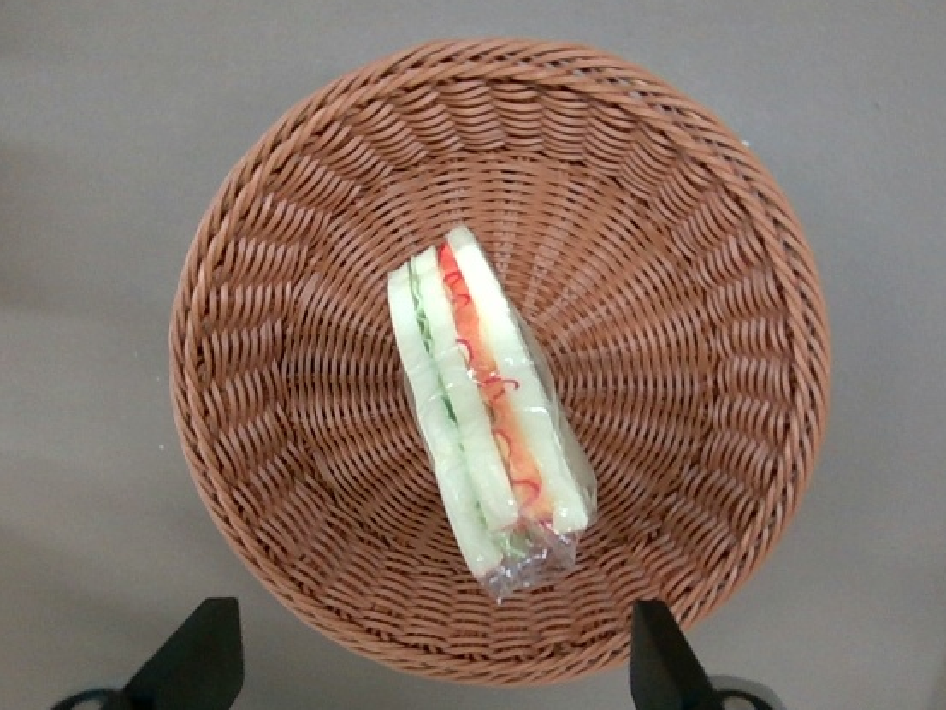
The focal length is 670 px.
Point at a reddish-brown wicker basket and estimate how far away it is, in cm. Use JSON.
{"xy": [283, 322], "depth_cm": 33.5}
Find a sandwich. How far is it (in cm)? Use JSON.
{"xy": [488, 414], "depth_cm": 24.5}
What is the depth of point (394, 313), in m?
0.28
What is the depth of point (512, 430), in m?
0.24
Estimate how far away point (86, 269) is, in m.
0.34
